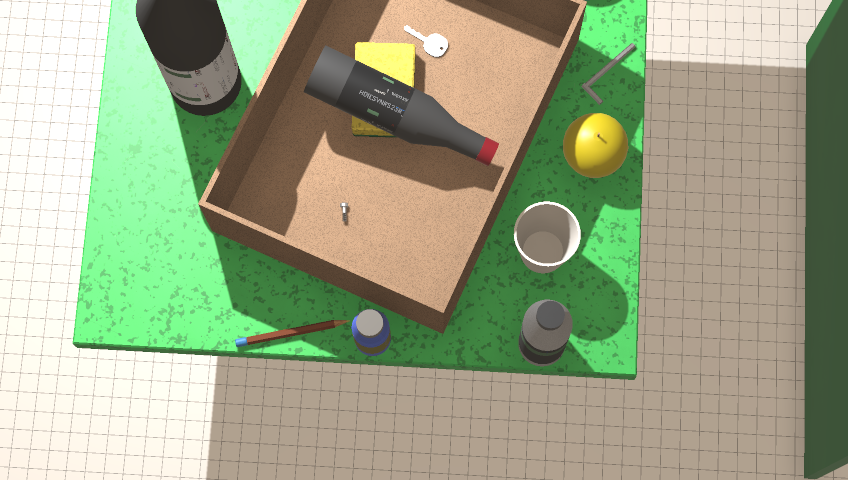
[request] What depth does the camera see the pencil at (x=289, y=332) at? Round it.
[reply] Approximately 195 centimetres
[request] Give me the depth of the point at (x=685, y=282). Round it.
[reply] Approximately 279 centimetres
[request] what depth is the bottle at (x=545, y=332) at
Round it.
[reply] Approximately 181 centimetres
[request] I need to know which of the point at (x=221, y=40) and the point at (x=99, y=88) is farther from the camera.
[reply] The point at (x=99, y=88)
[request] Say how far the bottle at (x=545, y=332) is from the pencil at (x=289, y=332). Round it.
[reply] Approximately 32 centimetres
[request] What depth would a depth sensor at the camera report for the point at (x=701, y=315)? Round it.
[reply] Approximately 278 centimetres
